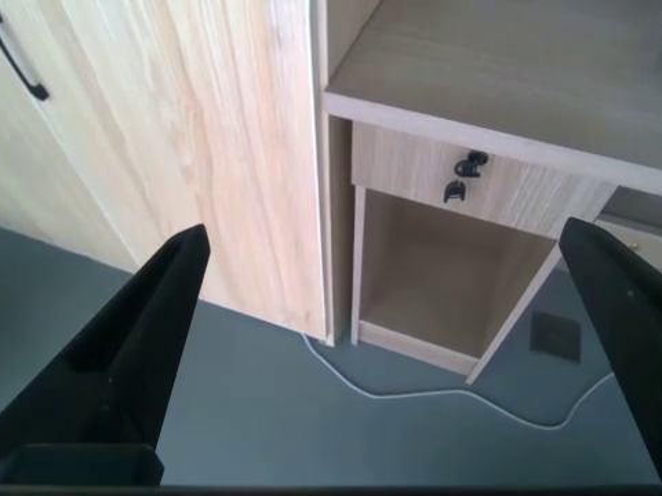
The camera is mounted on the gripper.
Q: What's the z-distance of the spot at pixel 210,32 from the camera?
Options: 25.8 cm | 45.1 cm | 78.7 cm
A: 45.1 cm
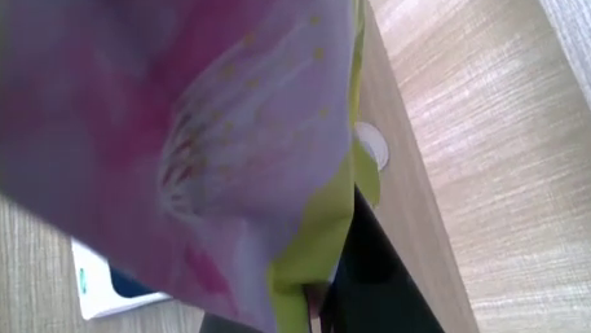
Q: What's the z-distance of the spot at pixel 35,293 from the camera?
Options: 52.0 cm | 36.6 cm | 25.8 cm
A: 25.8 cm
